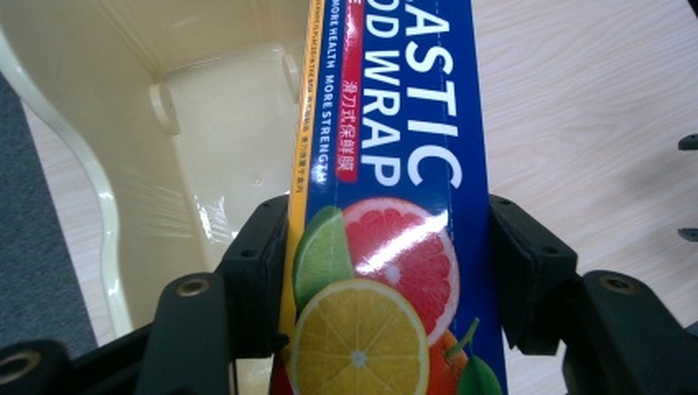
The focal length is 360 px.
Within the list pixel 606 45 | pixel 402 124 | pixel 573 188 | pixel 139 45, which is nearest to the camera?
pixel 402 124

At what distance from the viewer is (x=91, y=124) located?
0.218 m

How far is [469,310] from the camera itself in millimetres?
83

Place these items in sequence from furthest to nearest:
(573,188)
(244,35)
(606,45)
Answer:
(606,45)
(573,188)
(244,35)

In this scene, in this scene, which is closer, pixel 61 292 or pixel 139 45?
pixel 139 45

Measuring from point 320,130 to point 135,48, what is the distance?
0.318m

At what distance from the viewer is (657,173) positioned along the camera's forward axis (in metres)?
0.428

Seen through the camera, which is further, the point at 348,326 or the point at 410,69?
the point at 410,69

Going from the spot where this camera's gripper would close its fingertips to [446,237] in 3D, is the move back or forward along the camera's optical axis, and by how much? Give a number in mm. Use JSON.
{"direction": "back", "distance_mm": 26}

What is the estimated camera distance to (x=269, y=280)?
74 millimetres

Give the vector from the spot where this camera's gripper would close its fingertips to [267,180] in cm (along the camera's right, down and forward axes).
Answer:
(-9.4, -2.6, 25.7)

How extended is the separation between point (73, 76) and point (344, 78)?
0.657 feet

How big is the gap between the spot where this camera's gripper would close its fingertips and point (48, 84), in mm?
195

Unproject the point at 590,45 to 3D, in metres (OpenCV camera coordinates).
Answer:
(0.302, -0.192, 0.444)

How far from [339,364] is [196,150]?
0.338 meters

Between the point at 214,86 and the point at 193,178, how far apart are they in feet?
0.332

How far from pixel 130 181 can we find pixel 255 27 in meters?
0.209

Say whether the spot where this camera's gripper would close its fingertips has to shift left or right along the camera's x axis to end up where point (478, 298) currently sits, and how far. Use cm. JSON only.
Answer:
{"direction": "right", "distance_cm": 2.1}

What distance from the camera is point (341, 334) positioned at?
7.8 cm

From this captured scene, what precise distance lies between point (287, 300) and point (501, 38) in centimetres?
45.5

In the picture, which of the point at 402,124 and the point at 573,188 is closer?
the point at 402,124

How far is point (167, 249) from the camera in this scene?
0.268 m

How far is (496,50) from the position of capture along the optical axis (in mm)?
427

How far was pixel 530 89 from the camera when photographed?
42.4 cm

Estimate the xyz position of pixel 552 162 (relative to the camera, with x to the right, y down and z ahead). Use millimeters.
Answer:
(236, -42, 413)

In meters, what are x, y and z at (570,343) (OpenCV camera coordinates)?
(0.044, 0.029, 0.071)

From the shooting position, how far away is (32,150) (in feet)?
3.439
